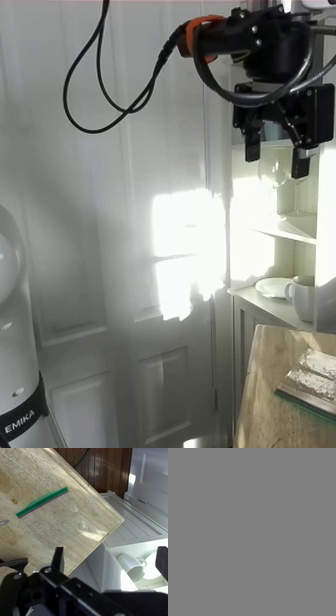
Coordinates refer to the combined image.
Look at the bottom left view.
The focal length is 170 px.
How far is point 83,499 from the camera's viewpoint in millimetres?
523

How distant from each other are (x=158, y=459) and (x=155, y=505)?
0.283 meters

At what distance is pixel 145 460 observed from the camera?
3.999 ft

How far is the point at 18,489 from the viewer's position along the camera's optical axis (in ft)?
1.509

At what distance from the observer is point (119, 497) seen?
1.419 metres

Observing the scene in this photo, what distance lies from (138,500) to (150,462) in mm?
278

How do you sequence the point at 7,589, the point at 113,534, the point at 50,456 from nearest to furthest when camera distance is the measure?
1. the point at 7,589
2. the point at 50,456
3. the point at 113,534

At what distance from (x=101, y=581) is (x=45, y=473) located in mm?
609

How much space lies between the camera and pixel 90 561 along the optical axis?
104.8 centimetres

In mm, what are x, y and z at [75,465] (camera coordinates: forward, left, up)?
(1383, 71, 535)

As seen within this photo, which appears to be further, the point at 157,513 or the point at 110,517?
the point at 157,513

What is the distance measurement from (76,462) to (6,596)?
141.2 centimetres

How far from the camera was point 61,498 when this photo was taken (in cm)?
50.3

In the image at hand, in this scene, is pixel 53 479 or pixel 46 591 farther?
pixel 53 479

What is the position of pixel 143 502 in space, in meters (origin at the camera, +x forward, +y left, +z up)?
(1.271, -0.433, 0.213)

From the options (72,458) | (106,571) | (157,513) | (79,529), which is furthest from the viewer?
(72,458)

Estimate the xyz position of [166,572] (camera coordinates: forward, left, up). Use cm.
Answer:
(14.2, -6.8, -3.3)

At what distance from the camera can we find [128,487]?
157.3cm

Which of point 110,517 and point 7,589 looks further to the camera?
point 110,517

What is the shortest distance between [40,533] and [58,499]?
0.408 ft

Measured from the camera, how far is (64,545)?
58.7cm

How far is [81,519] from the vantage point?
1.821ft

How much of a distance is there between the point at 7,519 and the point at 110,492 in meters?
1.194
